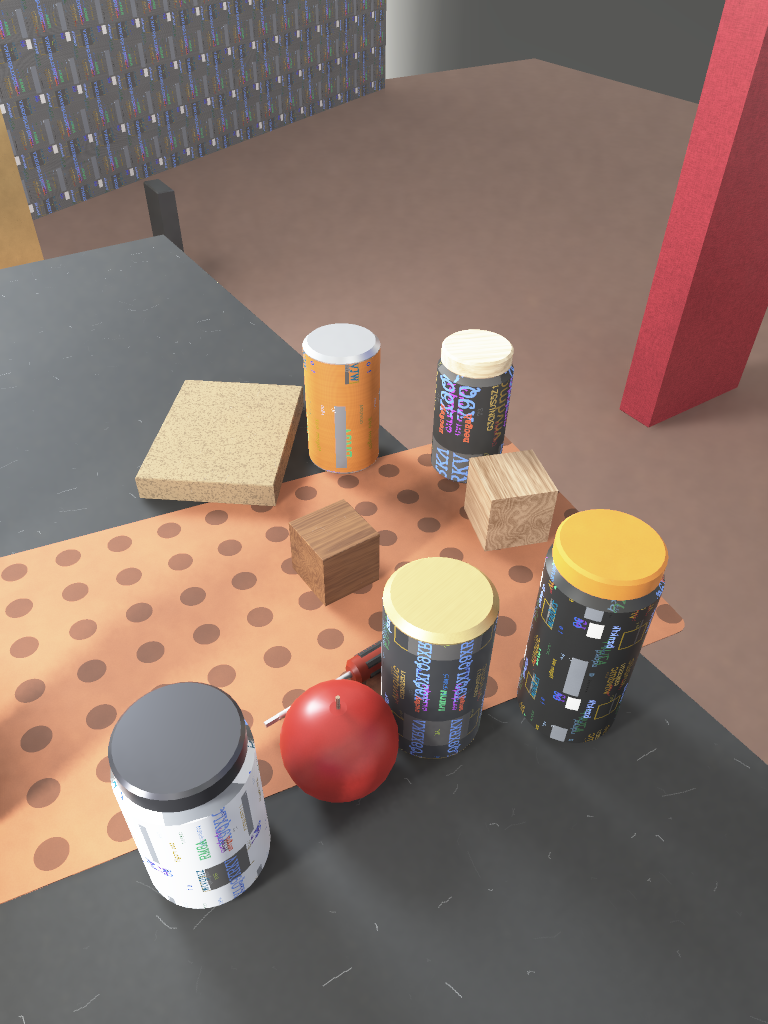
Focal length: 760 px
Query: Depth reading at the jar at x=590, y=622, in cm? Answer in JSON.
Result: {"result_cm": 41.7}
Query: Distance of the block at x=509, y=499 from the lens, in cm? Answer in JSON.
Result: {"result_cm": 59.8}
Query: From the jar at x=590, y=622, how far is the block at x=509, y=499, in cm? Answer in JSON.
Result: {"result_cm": 19.5}
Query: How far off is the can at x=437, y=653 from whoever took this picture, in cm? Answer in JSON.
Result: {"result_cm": 41.3}
